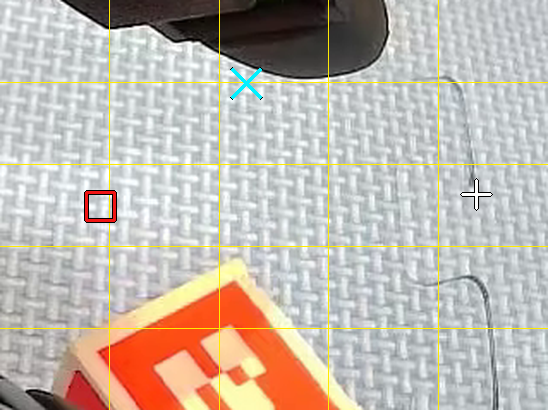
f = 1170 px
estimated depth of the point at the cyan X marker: 22 cm.
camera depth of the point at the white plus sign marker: 22 cm.
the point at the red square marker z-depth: 19 cm.
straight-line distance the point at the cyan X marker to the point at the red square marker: 4 cm.
